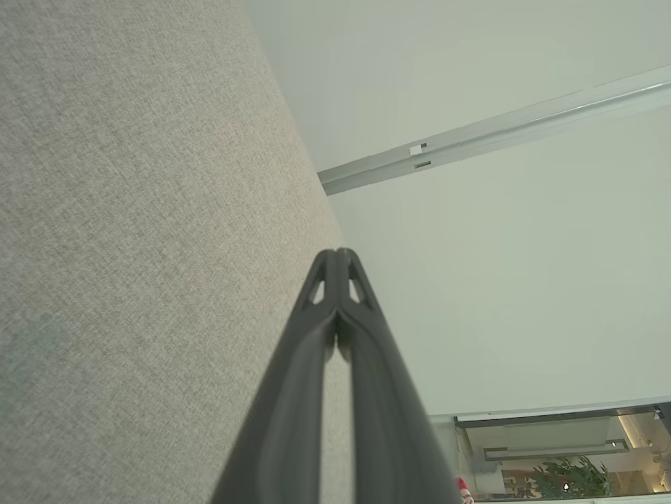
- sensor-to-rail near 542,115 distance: 64.3 cm.
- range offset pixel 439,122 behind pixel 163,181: 50.1 cm.
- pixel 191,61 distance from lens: 22.6 cm.
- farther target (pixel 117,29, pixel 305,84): Pixel 305,84.
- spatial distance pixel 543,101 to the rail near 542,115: 2.6 cm.
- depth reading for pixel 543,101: 63.3 cm.
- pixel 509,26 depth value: 57.1 cm.
